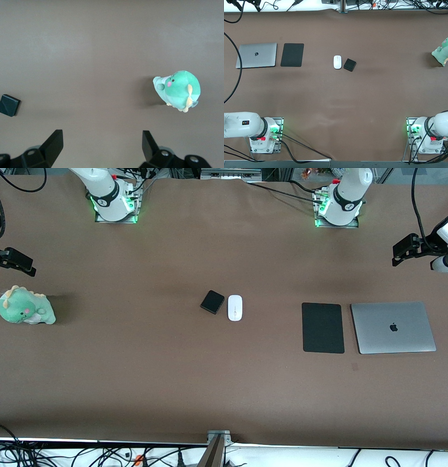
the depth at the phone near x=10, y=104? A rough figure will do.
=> 59 centimetres
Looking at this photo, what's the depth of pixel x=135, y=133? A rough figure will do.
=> 63 centimetres
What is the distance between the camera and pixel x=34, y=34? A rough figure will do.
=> 55 centimetres
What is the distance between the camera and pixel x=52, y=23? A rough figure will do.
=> 54 centimetres
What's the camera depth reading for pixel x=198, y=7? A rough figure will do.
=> 53 centimetres
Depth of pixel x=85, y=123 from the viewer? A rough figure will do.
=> 62 centimetres
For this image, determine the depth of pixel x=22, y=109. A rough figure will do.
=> 61 centimetres
